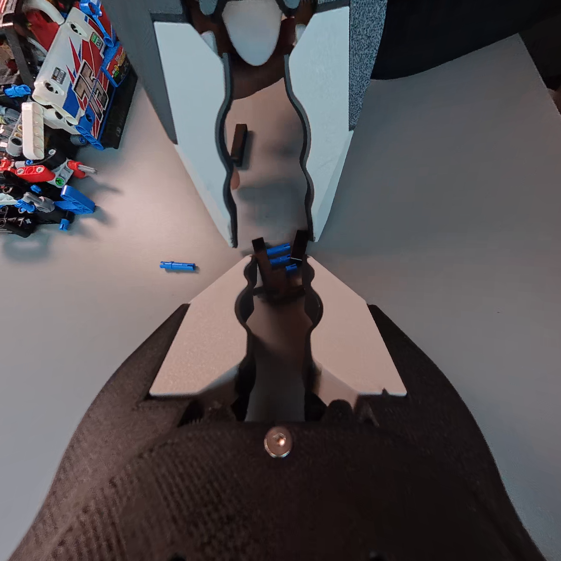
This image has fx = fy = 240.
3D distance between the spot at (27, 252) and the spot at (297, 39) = 0.236 metres
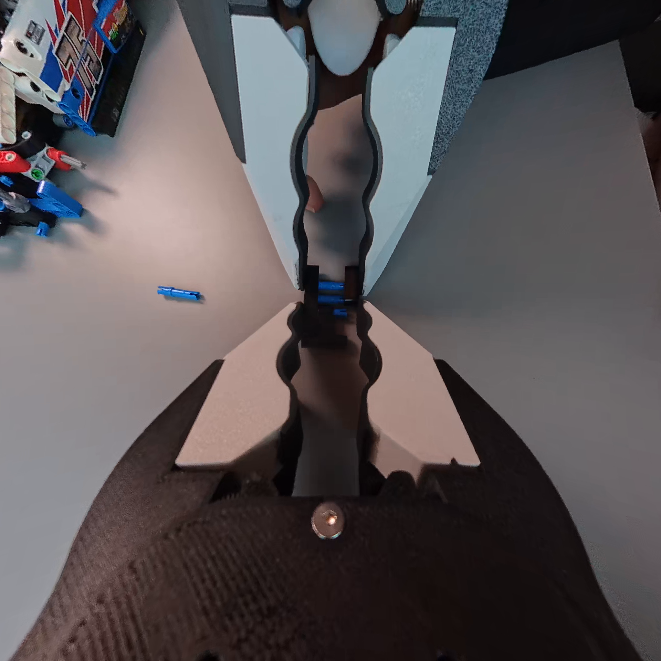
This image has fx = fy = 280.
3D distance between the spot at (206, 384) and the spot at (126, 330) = 0.115 metres
